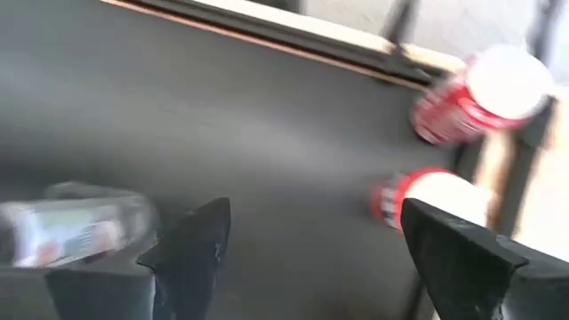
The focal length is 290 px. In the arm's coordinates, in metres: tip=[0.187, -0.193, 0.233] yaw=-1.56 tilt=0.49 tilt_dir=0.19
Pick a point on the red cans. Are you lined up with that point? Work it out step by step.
Red cans: pixel (484, 93)
Going straight down, the gripper lands at: (316, 201)
Gap right in the image ≈ 0.133 m
Gap up in the image ≈ 0.087 m
Image right, in the arm's axes = (cos(yaw), sin(yaw)) = (cos(-1.56), sin(-1.56)) = (0.011, -1.000)
Image up, in the arm's axes = (-sin(yaw), cos(yaw)) = (1.000, 0.011)
Move = gap right · image right + gap up · image up = 0.133 · (0.011, -1.000) + 0.087 · (1.000, 0.011) = (0.088, -0.132) m
Goal = tip + move = (0.187, -0.193) + (0.088, -0.132) = (0.275, -0.325) m
Distance to move = √(0.088² + (-0.132)²) = 0.159 m
Lined up (within 0.02 m)? 0.159 ≥ 0.02, so no
